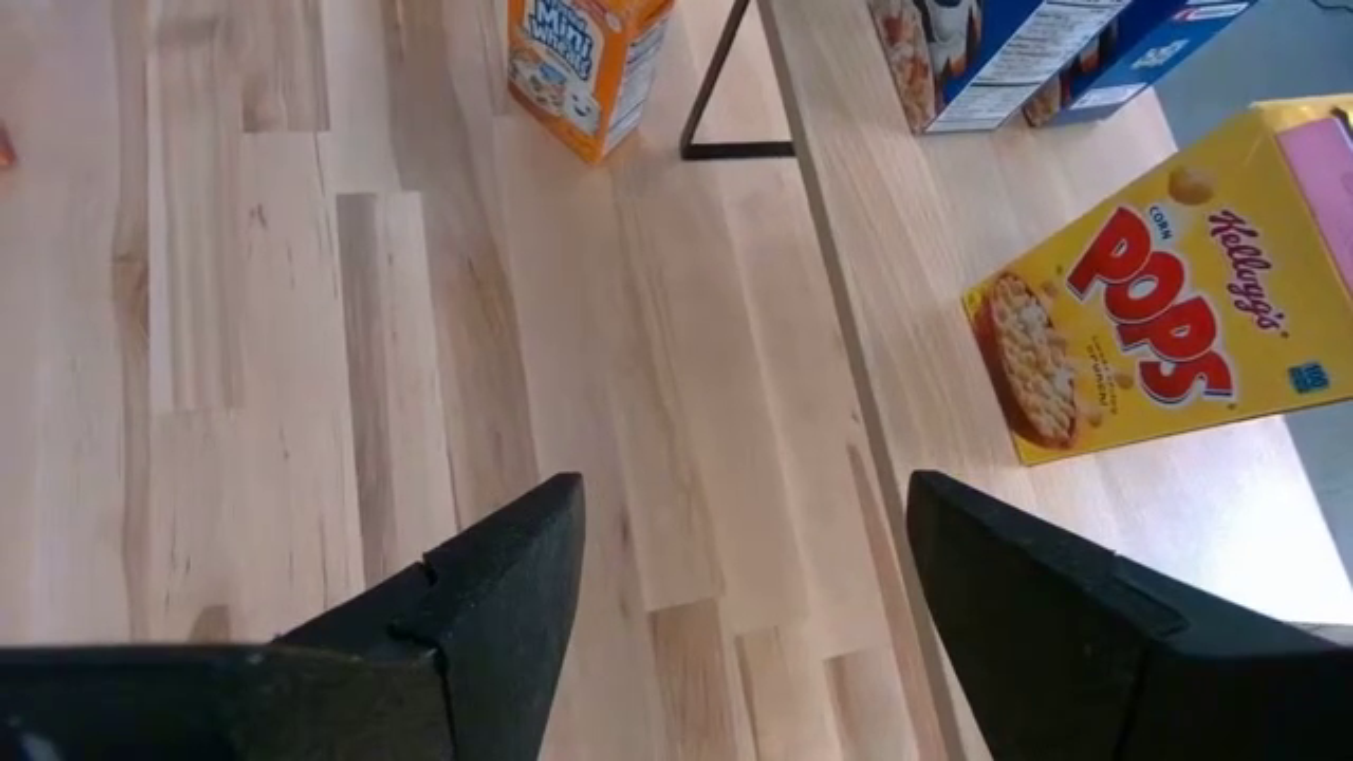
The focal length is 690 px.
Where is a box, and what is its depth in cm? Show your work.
Position in the image: (1163, 326)
Opposite edges: (1152, 172), (1205, 426)
Apparent size = √((1205 − 1152)² + (426 − 172)²) = 259 px
True size ≈ 7.2 cm
Distance = focal length × true size / apparent size = 690 × 7.2 / 259 = 19.2 cm
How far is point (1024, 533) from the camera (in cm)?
8.0
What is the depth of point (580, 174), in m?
0.414
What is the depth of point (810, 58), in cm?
28.9
